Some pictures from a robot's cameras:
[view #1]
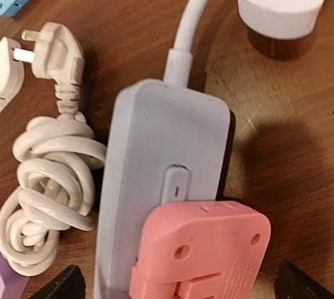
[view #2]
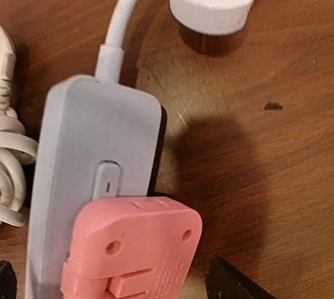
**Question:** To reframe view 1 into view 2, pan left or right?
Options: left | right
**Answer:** right

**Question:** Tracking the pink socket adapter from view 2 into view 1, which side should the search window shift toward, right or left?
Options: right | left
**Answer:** right

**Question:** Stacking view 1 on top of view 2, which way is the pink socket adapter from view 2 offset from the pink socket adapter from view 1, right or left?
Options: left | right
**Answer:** left

